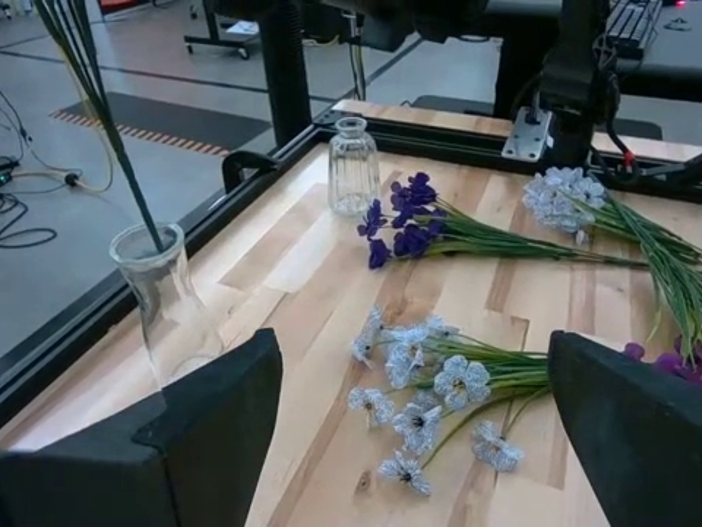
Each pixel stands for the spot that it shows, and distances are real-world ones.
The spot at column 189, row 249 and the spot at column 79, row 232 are 76in apart.
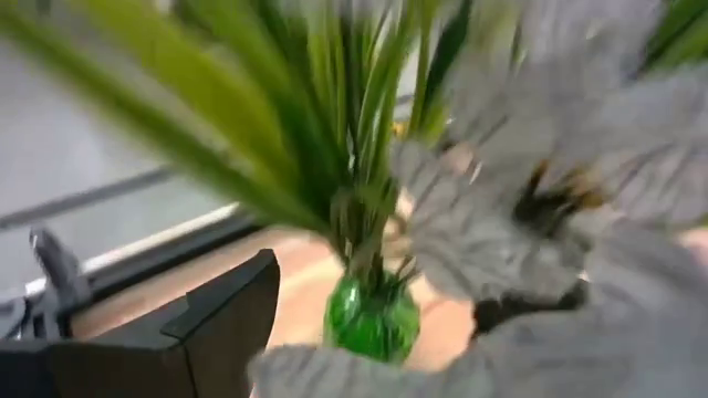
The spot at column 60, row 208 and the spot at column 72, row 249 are 9in apart.
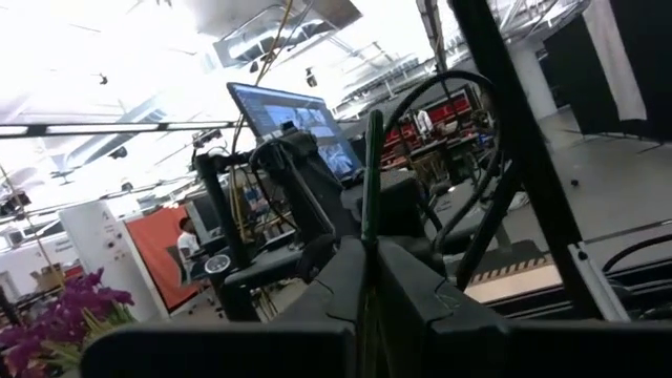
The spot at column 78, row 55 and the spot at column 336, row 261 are 173in apart.
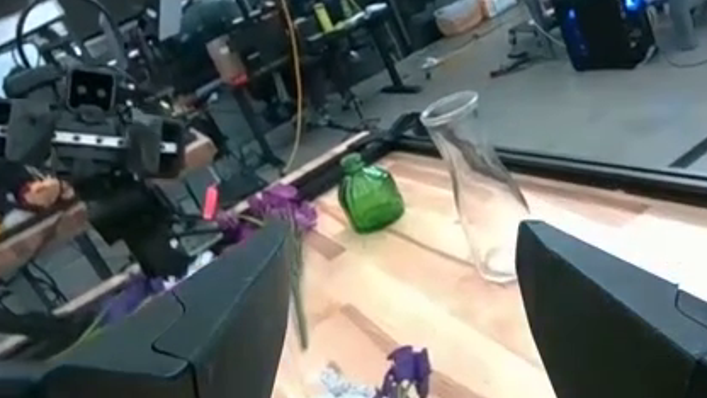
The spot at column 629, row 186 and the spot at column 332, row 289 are 11in apart.
